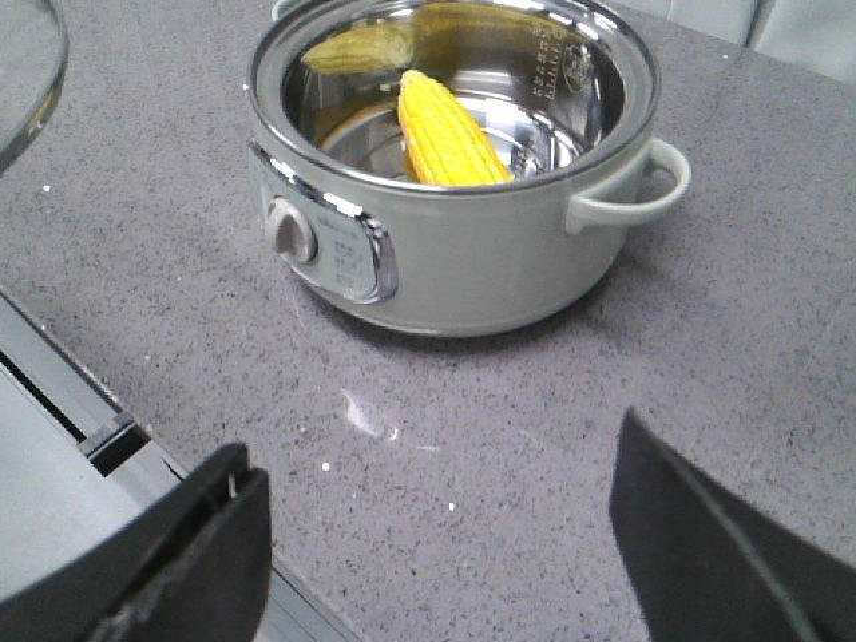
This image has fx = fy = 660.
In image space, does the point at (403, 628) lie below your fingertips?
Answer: Yep.
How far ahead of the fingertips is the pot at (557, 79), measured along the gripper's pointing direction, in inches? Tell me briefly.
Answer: About 15.2 inches along the axis.
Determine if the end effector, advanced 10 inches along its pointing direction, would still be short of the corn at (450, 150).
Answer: Yep
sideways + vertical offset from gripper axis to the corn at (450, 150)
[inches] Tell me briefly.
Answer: Roughly 0.4 inches right and 0.7 inches up.
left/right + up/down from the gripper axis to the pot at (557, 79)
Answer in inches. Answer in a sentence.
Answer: It's 3.4 inches right and 2.2 inches up in the gripper's frame.
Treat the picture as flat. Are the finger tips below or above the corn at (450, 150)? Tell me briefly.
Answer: In the picture, the finger tips are below the corn at (450, 150).
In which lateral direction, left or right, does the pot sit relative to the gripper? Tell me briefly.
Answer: The pot? right.
